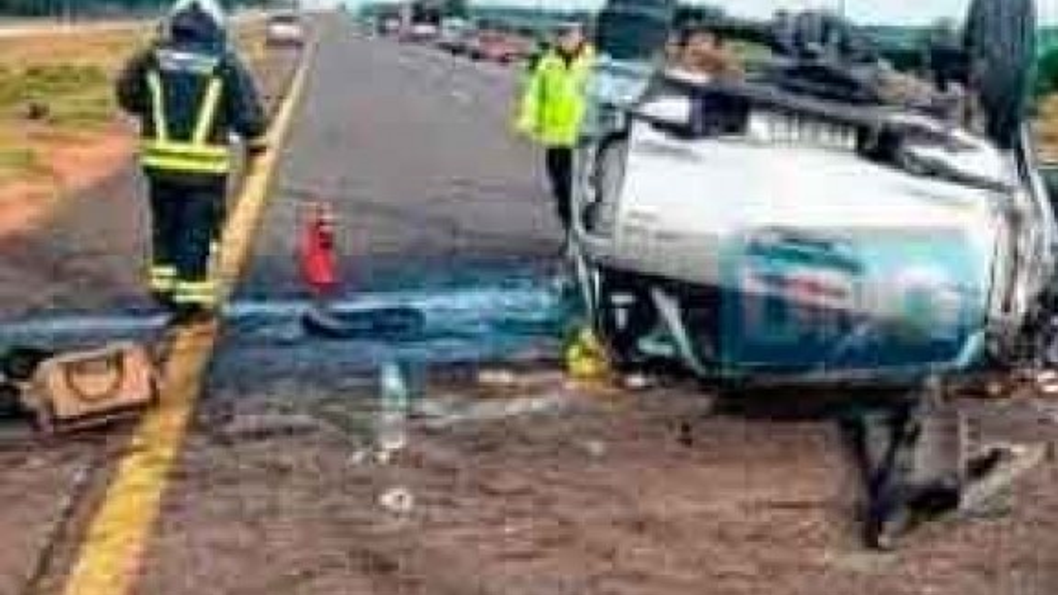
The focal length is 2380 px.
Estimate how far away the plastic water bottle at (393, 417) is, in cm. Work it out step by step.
Opposite edges: (393, 361), (386, 462)
True span ≈ 35.8 cm
Span in pixels = √((393 − 386)² + (462 − 361)²) = 101 px
Depth = focal length × true span / span in pixels = 2380 × 35.8 / 101 = 843.6 cm
